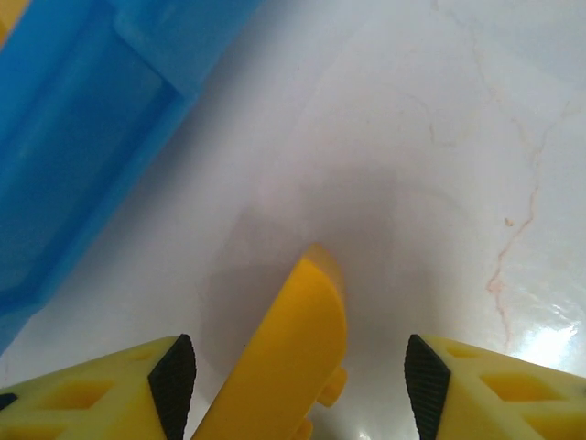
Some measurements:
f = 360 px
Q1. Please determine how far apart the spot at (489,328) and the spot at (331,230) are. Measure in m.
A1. 0.053 meters

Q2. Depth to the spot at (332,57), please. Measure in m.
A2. 0.104 meters

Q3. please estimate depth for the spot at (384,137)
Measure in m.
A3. 0.103 meters

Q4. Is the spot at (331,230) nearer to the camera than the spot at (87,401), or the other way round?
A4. the spot at (87,401)

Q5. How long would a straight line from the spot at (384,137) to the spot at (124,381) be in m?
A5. 0.087 meters

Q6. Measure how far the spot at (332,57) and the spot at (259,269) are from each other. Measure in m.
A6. 0.066 meters

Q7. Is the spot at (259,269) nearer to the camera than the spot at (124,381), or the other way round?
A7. the spot at (124,381)

